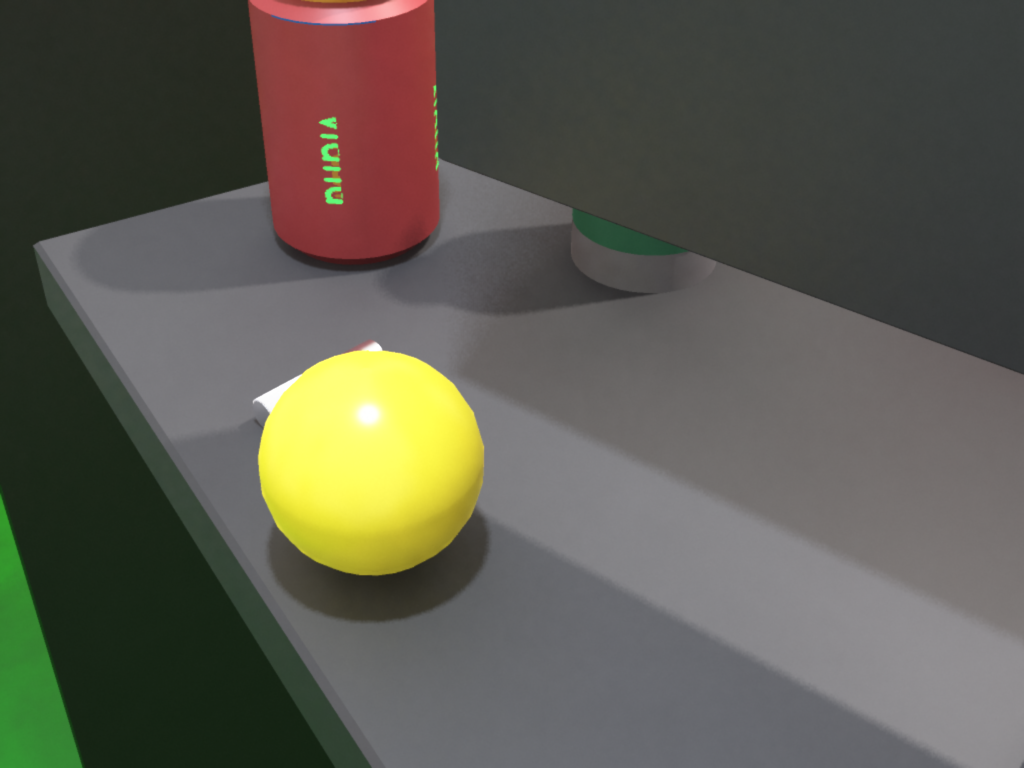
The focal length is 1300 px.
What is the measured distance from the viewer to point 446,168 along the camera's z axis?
519mm

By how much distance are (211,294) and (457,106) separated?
0.477ft

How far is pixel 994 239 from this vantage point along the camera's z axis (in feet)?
0.858

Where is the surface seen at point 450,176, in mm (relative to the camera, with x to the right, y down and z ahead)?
(-24, -82, 513)

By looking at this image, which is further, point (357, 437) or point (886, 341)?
point (886, 341)

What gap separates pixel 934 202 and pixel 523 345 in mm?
177

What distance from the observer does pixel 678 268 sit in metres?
0.442

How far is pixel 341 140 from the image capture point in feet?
1.390

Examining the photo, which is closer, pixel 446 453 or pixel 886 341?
pixel 446 453

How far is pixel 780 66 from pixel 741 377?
0.494ft

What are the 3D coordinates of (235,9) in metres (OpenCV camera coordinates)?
(-0.160, -0.217, 0.750)

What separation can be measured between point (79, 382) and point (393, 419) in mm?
574

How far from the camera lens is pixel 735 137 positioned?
0.288 meters

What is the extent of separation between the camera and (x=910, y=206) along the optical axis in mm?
270

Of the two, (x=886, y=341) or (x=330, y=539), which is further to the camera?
(x=886, y=341)

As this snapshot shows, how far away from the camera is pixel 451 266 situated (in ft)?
1.506

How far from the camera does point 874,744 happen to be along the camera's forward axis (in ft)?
0.968

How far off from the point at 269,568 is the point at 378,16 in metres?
0.177

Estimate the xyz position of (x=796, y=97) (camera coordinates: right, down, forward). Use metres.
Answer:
(0.060, -0.061, 0.274)

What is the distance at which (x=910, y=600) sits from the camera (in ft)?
1.086
